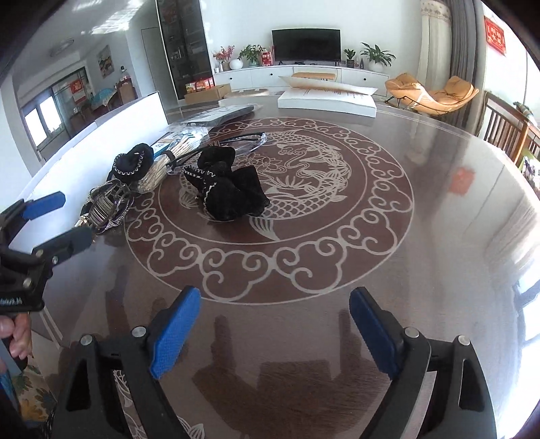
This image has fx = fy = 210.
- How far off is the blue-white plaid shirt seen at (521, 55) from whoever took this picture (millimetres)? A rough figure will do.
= Not visible
